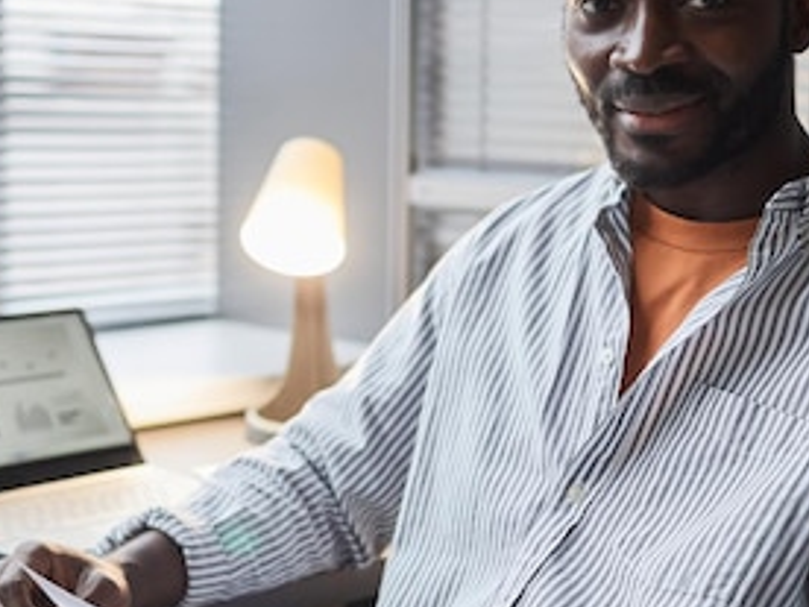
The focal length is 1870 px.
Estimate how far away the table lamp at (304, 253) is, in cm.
213.9
